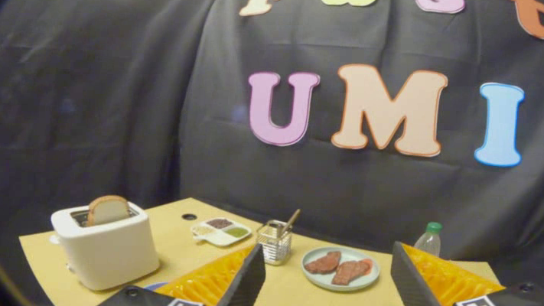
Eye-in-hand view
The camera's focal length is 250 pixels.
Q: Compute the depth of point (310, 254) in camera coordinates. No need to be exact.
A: 0.63 m
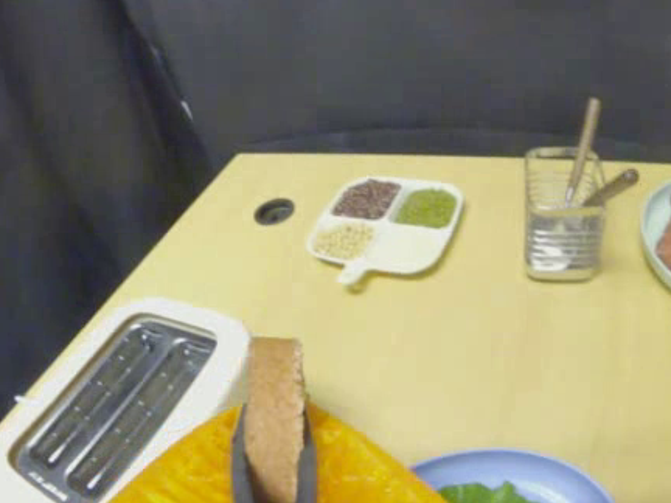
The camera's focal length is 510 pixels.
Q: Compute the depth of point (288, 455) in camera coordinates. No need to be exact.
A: 0.11 m
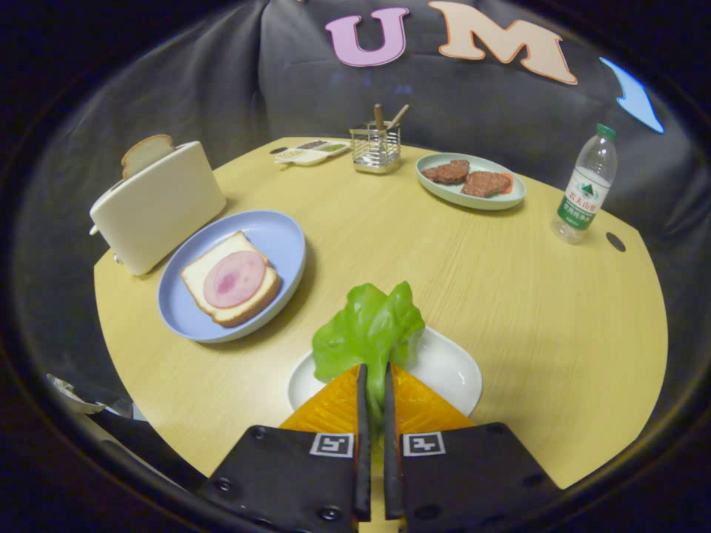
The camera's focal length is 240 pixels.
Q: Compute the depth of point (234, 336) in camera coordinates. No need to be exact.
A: 0.20 m
